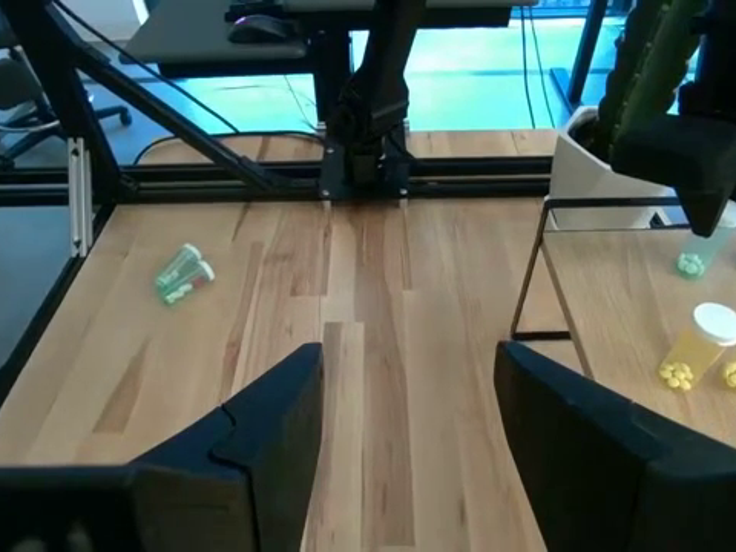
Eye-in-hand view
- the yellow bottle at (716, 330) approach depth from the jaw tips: 15.5 cm.
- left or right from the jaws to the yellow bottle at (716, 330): Right.
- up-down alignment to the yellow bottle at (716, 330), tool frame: 7.2 cm down.
